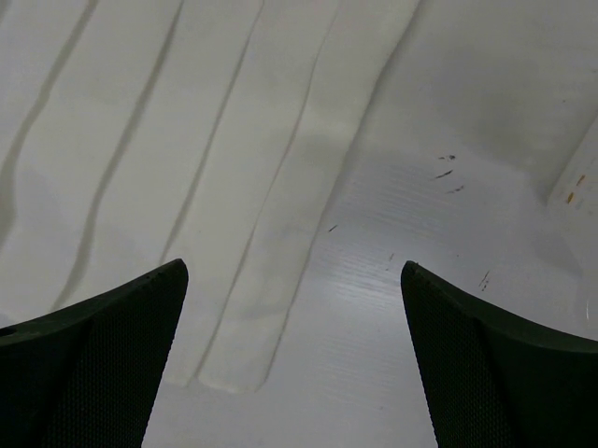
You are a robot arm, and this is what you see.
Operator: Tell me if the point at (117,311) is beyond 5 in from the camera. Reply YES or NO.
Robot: NO
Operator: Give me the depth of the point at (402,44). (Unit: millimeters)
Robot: 209
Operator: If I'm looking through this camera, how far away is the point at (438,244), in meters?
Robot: 0.253
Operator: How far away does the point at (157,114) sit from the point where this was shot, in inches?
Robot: 8.7
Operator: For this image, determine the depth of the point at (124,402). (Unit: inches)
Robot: 3.9
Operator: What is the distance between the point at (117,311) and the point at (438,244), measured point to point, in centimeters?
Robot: 21.1
